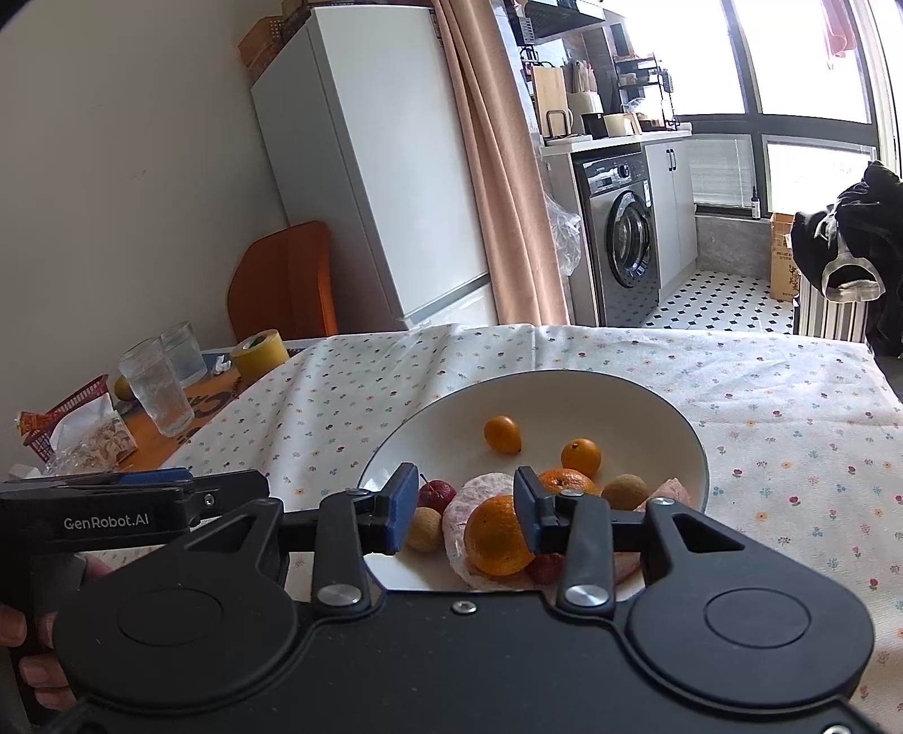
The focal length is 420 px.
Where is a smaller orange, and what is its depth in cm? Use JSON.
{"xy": [500, 432], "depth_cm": 28.6}
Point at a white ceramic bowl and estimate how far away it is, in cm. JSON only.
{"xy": [641, 434], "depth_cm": 25.1}
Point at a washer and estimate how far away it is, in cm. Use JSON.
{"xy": [616, 195], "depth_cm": 157.7}
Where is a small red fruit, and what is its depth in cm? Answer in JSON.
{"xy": [437, 493], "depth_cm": 24.9}
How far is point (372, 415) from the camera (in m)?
0.393
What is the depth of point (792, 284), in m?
1.692
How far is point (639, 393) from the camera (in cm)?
26.6
